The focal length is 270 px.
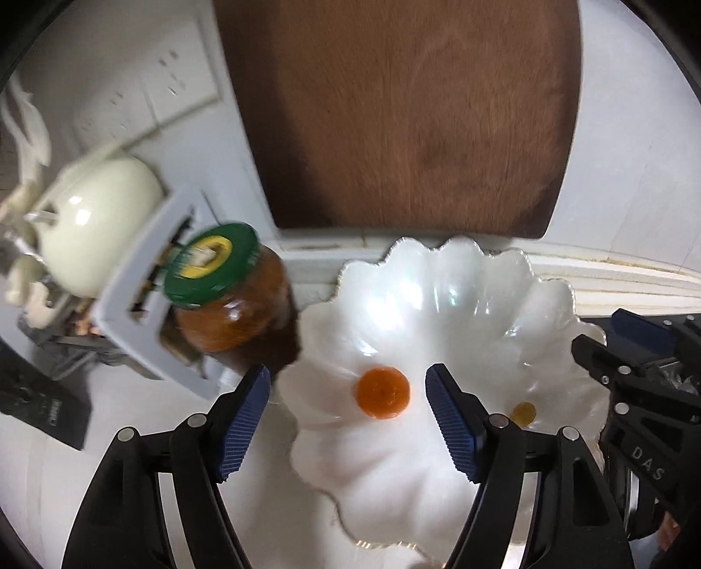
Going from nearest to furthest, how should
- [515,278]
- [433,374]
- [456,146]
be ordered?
[433,374]
[456,146]
[515,278]

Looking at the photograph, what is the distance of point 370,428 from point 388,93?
267 mm

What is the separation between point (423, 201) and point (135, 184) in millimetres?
267

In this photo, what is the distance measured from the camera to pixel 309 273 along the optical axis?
33.1 cm

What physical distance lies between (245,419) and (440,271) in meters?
0.242

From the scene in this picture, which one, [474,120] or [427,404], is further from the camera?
[427,404]

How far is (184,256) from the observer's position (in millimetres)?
185

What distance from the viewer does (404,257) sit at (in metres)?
0.267

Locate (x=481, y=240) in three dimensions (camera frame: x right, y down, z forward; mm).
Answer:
(145, -61, 260)

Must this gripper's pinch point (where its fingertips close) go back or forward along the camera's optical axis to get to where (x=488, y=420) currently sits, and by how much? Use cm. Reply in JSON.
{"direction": "back", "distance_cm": 6.0}

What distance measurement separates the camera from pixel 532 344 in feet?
0.749

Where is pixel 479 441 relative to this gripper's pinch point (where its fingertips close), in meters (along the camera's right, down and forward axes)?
(0.039, 0.008, -0.066)

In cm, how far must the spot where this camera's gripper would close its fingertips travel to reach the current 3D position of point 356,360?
12.3

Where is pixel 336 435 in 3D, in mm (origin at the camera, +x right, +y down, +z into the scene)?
(-9, 114, 201)

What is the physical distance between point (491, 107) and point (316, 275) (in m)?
0.265

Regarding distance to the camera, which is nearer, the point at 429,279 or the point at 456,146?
the point at 456,146

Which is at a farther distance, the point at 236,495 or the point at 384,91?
the point at 236,495

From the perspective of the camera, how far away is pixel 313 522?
0.566 ft

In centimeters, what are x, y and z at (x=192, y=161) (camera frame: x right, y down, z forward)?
(-16.8, -14.7, 23.1)

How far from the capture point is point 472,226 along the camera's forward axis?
0.221 m

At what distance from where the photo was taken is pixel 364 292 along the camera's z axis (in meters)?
0.258

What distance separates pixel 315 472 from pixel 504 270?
0.839ft

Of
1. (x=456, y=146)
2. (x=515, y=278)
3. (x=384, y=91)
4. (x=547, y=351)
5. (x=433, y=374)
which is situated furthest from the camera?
(x=515, y=278)

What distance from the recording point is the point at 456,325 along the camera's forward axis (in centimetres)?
27.0

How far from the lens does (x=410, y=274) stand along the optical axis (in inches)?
10.69

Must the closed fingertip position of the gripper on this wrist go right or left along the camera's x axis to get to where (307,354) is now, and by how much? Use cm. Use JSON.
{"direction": "left", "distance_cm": 3.3}

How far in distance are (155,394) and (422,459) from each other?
32.2cm
